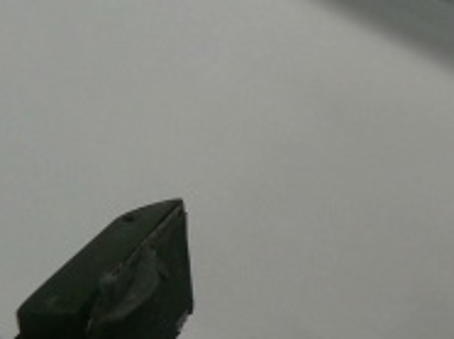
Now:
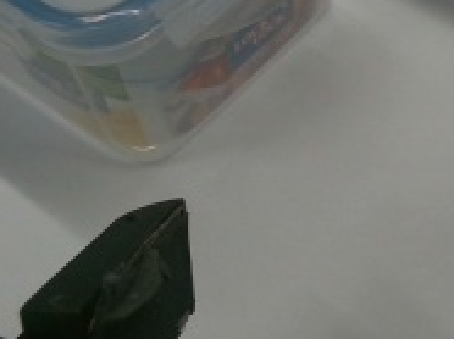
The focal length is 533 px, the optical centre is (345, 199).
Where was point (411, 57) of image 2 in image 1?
[420, 107]
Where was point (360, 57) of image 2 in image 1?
[372, 109]
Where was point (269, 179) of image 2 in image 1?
[290, 229]
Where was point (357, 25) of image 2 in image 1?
[369, 79]
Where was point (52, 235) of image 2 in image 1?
hidden
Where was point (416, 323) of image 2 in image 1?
out of view
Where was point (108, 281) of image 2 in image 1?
on the gripper
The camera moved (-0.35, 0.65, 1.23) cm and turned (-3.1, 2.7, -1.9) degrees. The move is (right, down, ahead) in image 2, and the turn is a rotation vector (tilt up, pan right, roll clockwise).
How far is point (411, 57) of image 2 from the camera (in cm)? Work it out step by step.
In image 1: (420, 107)
Lens distortion: small
Without the rotation = (420, 107) rotated by (3.1, -2.7, 1.9) degrees = (399, 80)
Shift in y = 80 - 57 = 23 px
Pixels from centre = 80 - 199 = -119 px
Depth = (focal length × move down - pixels from centre × move ahead) / shift = (533 × 0.65 - (-119) × 1.23) / 23 = (346.45 - (-146.37)) / 23 = 492.82 / 23 = 21.4 cm
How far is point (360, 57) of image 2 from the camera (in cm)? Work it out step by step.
In image 1: (372, 109)
Lens distortion: small
Without the rotation = (372, 109) rotated by (3.1, -2.7, 1.9) degrees = (350, 80)
Shift in y = 80 - 57 = 23 px
Pixels from centre = 80 - 199 = -119 px
Depth = (focal length × move down - pixels from centre × move ahead) / shift = (533 × 0.65 - (-119) × 1.23) / 23 = (346.45 - (-146.37)) / 23 = 492.82 / 23 = 21.4 cm
